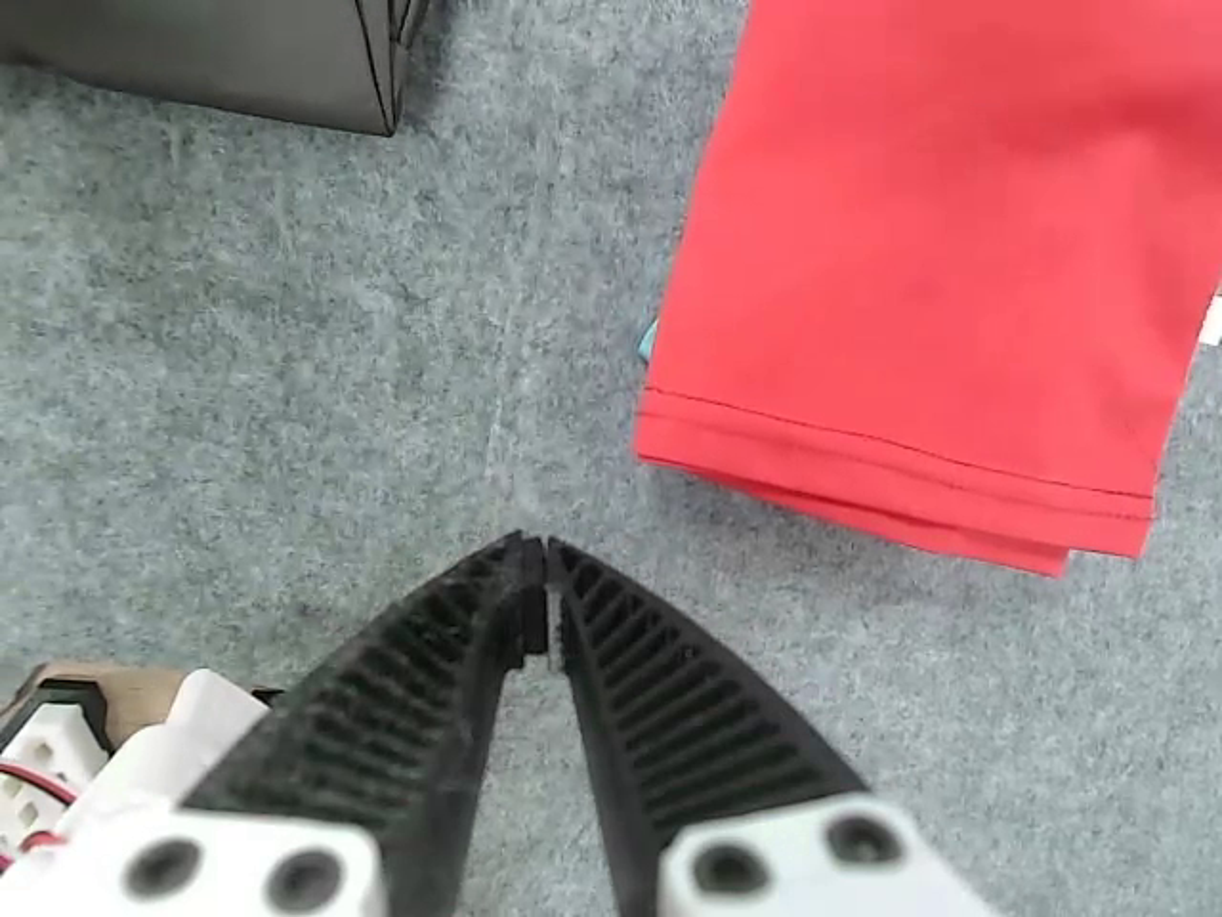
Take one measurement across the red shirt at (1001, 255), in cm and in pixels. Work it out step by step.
True size: about 14.5 cm
Endpoints: (700, 172), (1206, 312)
Apparent size = sqrt((1206 - 700)^2 + (312 - 172)^2) = 525 px
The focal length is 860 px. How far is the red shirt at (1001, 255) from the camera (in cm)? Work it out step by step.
Depth = focal length * true size / apparent size = 860 * 14.5 / 525 = 23.8 cm
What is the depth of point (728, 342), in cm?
22.9
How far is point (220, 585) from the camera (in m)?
0.251
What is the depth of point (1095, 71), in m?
0.223
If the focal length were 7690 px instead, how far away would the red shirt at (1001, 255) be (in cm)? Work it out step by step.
Depth = focal length * true size / apparent size = 7690 * 14.5 / 525 = 212.4 cm
